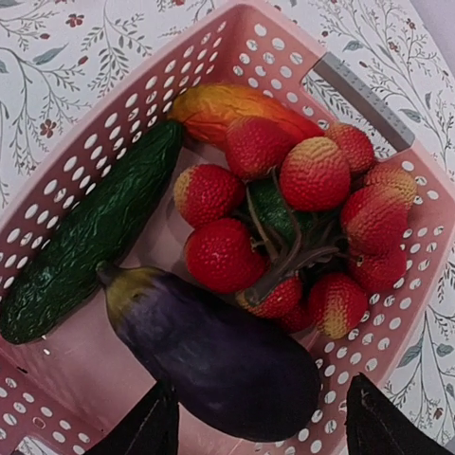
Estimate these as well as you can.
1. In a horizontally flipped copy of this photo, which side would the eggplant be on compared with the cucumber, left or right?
Left
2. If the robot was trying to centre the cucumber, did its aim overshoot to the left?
No
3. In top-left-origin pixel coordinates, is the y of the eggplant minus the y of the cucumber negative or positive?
Positive
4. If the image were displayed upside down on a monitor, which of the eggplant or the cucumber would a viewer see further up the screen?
The eggplant
